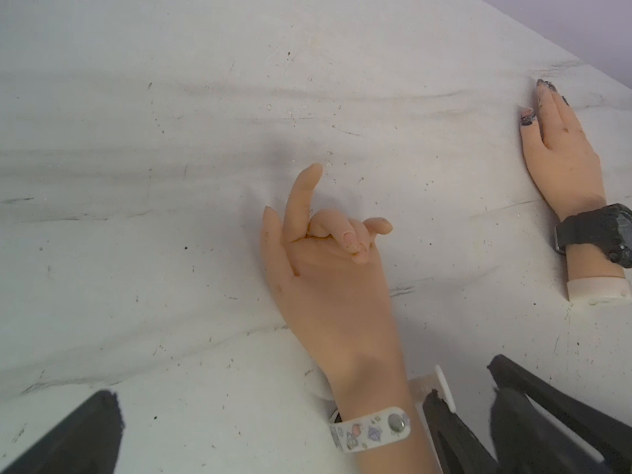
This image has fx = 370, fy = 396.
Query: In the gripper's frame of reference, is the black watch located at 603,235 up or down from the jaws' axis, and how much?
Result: In the end effector's frame, the vertical correction needed to align with the black watch located at 603,235 is 8.9 centimeters down.
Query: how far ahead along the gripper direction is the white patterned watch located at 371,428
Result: The white patterned watch located at 371,428: 7.6 centimeters.
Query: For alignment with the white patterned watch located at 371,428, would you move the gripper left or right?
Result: The white patterned watch located at 371,428? right.
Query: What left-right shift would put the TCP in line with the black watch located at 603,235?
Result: Should be 26.6 centimeters to the right.
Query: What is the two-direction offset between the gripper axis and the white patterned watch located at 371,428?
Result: It's 3.6 centimeters to the right and 12.1 centimeters down in the gripper's frame.
